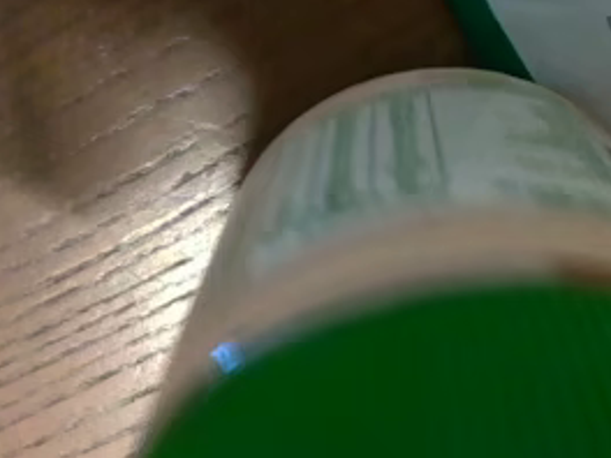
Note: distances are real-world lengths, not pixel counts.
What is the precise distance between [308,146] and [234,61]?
21mm

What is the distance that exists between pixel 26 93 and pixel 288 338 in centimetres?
7.0

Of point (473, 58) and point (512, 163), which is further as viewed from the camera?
point (473, 58)

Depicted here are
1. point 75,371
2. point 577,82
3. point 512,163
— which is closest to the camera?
point 512,163

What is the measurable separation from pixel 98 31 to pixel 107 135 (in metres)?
0.02

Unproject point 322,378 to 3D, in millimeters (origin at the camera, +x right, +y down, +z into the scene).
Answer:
(2, 12, 62)

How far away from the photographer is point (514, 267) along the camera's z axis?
0.07 meters

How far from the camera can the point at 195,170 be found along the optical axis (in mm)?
120

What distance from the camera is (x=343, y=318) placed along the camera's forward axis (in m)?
0.07

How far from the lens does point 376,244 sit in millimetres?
73

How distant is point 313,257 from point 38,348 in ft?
0.26

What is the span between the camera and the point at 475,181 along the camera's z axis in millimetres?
78

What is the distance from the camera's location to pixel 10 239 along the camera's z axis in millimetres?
127

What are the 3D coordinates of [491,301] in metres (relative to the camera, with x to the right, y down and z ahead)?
(0.016, 0.006, 0.063)

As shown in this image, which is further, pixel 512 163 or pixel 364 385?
pixel 512 163

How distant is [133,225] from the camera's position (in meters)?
0.12

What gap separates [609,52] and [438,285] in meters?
0.06

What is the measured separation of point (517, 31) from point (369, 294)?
0.06 meters

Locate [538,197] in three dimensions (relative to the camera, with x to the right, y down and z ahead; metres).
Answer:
(0.024, -0.003, 0.075)

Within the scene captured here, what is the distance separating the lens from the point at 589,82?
0.10m

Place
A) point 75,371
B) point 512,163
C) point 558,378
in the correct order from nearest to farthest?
point 558,378 < point 512,163 < point 75,371

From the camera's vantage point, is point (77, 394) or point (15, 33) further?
point (77, 394)

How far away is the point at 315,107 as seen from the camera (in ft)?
0.38
